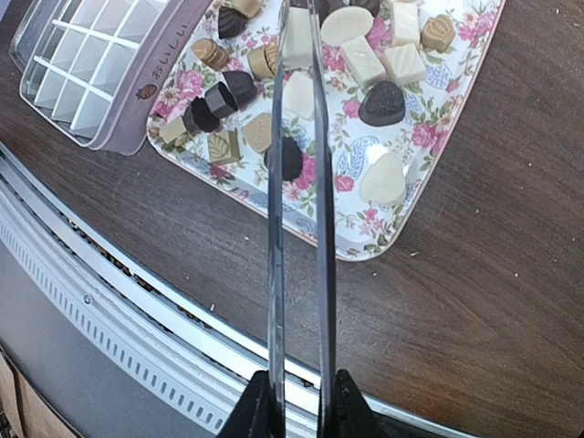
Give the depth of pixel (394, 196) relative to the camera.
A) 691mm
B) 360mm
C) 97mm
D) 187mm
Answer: D) 187mm
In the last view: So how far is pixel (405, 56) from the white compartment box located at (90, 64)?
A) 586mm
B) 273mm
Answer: B) 273mm
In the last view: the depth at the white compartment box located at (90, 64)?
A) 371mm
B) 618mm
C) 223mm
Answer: C) 223mm
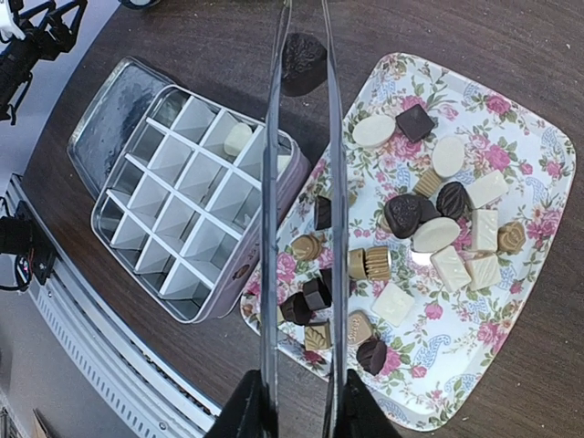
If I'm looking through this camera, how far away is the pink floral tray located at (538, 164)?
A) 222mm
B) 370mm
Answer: A) 222mm
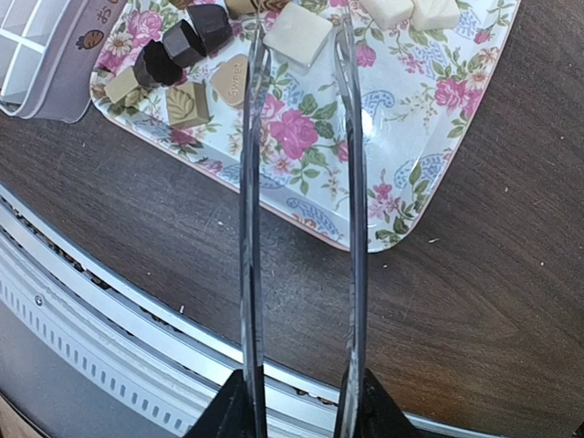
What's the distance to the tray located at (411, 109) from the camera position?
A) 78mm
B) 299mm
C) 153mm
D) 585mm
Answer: C) 153mm
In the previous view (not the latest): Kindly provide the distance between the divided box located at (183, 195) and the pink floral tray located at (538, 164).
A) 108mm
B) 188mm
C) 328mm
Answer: C) 328mm
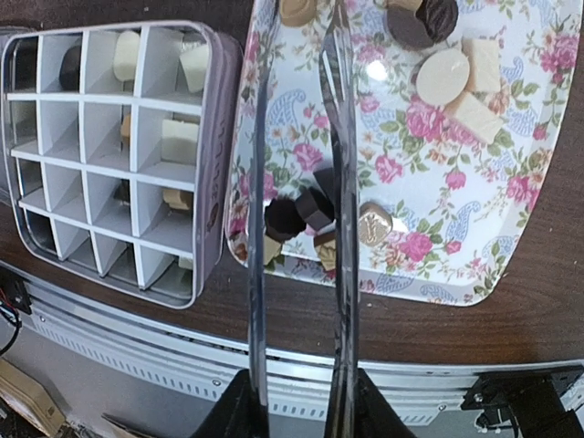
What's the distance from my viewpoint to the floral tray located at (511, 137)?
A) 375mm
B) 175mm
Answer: B) 175mm
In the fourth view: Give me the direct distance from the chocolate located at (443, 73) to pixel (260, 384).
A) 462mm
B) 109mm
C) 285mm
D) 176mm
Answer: D) 176mm
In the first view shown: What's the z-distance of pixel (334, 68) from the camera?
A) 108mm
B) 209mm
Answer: B) 209mm
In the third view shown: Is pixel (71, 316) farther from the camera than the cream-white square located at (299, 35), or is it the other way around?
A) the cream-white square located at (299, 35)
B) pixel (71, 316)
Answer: B) pixel (71, 316)
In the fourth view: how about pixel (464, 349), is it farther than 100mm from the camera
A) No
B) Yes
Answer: B) Yes
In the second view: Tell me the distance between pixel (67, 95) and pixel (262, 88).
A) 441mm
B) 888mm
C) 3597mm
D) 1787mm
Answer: A) 441mm
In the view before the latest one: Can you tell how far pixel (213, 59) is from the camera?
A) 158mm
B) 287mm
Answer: A) 158mm
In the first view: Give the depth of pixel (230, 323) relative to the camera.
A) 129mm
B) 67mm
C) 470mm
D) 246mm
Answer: D) 246mm
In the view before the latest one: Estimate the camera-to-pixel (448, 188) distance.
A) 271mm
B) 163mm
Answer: B) 163mm
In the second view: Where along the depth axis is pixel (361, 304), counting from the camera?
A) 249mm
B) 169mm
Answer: A) 249mm
